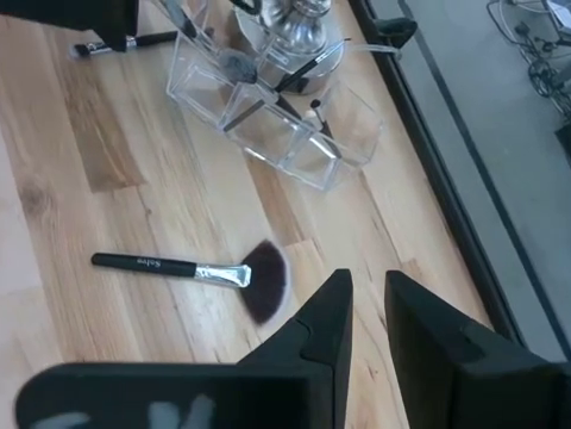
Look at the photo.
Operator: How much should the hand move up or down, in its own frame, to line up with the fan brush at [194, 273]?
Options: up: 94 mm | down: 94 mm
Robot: down: 94 mm
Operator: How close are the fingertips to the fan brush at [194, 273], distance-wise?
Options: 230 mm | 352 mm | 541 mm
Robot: 230 mm
